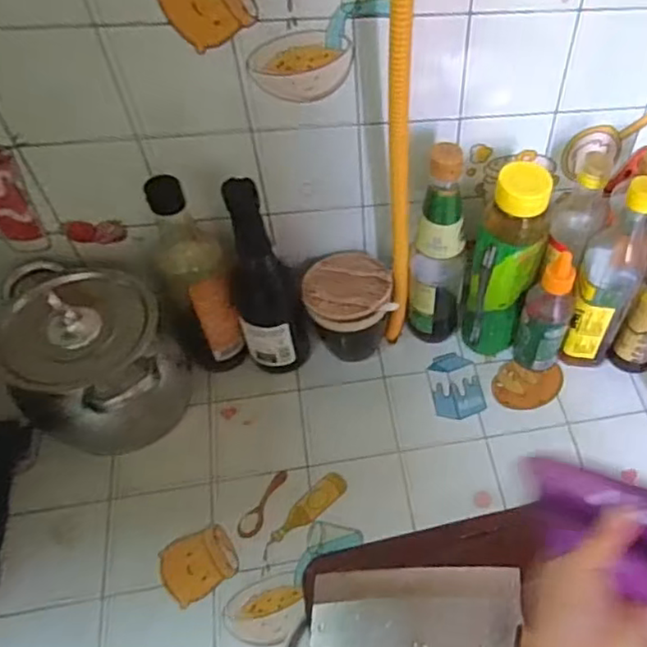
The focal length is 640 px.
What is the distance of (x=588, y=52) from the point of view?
1.904ft

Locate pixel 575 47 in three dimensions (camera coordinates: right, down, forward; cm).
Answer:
(24.0, -25.4, 57.7)

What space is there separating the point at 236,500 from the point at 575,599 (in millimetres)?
403

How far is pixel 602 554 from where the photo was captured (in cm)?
36.2

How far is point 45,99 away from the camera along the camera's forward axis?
61.4cm

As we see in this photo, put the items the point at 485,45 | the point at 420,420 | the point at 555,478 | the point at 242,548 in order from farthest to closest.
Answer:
the point at 420,420 > the point at 242,548 > the point at 485,45 > the point at 555,478

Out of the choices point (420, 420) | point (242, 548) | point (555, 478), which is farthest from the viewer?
point (420, 420)

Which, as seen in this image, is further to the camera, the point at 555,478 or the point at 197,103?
the point at 197,103

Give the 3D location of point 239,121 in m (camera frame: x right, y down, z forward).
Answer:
(-0.065, -0.179, 0.627)

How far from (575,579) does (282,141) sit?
0.470 m

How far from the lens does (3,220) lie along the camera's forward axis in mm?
699

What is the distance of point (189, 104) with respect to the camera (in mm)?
611

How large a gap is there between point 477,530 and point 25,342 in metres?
0.471

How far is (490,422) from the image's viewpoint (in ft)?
2.292

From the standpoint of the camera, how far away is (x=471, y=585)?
1.810 feet

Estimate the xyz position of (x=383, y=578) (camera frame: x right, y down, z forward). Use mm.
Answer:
(61, 239, 572)

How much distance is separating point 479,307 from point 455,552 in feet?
0.891

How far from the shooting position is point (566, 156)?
66.8 cm

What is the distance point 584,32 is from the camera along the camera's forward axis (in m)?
0.566

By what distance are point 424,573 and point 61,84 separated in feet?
1.718

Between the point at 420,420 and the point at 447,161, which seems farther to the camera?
the point at 420,420

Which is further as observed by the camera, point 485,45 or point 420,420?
point 420,420

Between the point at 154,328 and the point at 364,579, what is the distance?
0.313 meters
